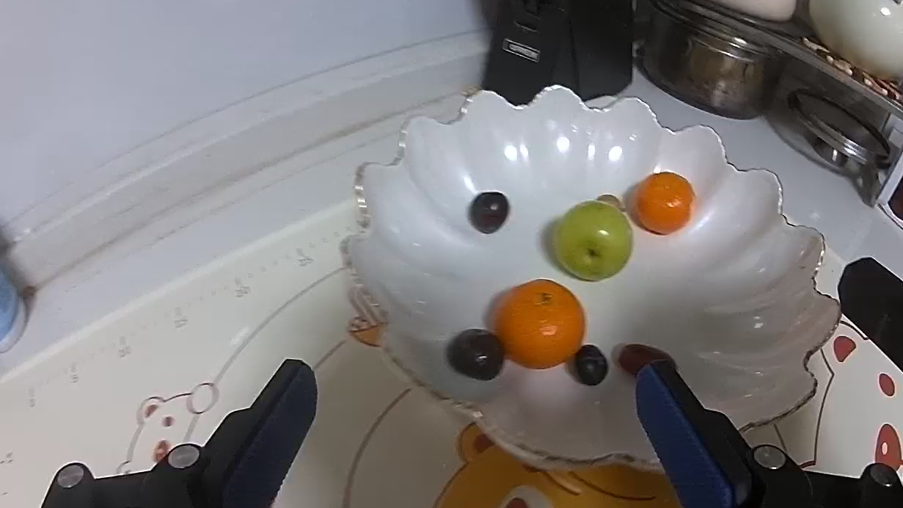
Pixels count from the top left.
Within the frame, could more equal-width items be lined up side by side to the right of the green apple than to its left? -> No
With pixel columns counted from the left edge, is the centre column minus the green apple's column positive or negative? -> Negative
